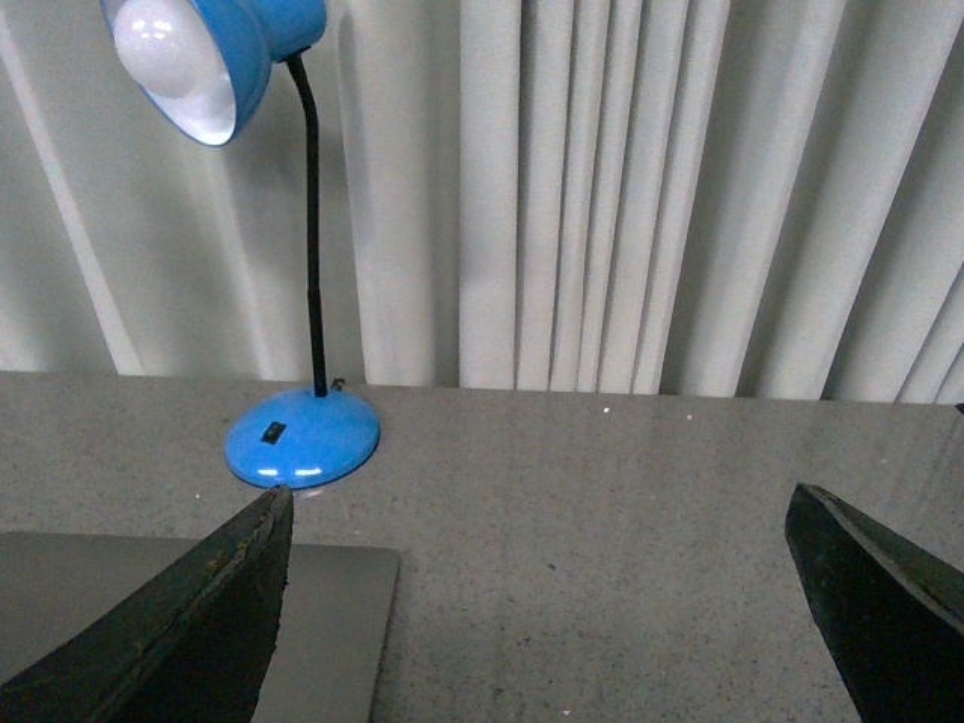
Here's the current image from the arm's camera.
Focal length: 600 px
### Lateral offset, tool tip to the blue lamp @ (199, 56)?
17.6 centimeters left, approximately.

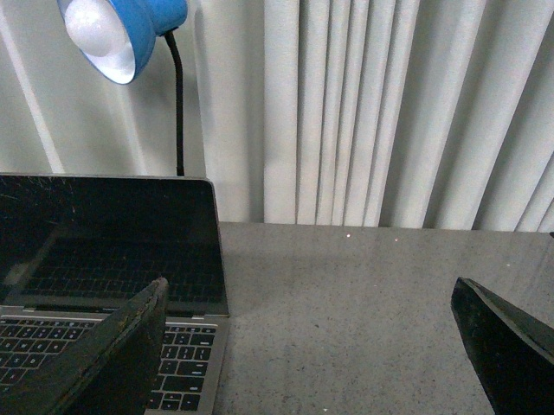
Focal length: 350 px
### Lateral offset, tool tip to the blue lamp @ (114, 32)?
17.6 centimeters left, approximately.

